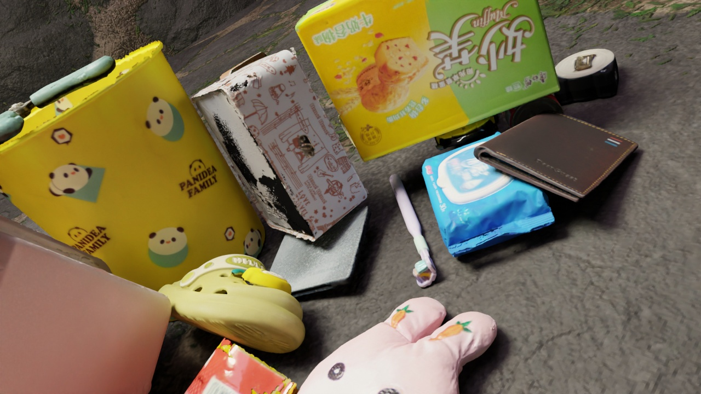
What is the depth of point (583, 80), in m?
0.546
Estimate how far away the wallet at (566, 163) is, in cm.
43.8
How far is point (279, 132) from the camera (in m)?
0.521
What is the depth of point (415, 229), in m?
0.502
